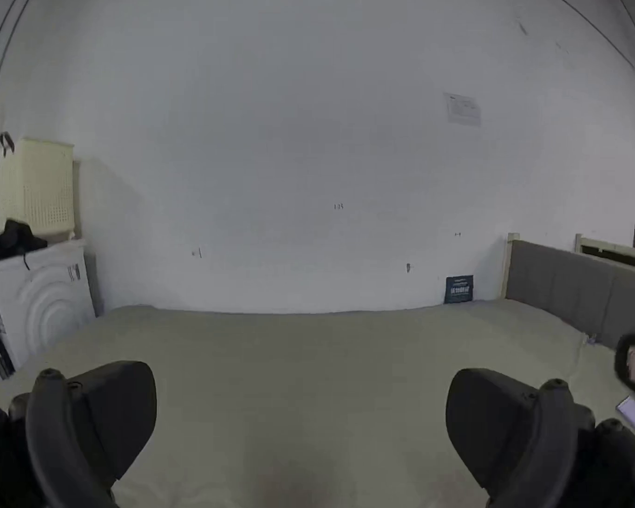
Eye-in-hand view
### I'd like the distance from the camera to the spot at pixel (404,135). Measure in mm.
The spot at pixel (404,135) sits about 1105 mm away.

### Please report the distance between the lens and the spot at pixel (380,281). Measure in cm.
Close to 121.5 cm.

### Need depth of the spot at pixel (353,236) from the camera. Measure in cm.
116.8 cm from the camera.

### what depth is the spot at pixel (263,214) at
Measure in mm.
Approximately 1120 mm.

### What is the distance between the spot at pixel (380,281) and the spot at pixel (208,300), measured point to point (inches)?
~32.0 in

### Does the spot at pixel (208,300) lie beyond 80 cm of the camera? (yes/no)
Yes.

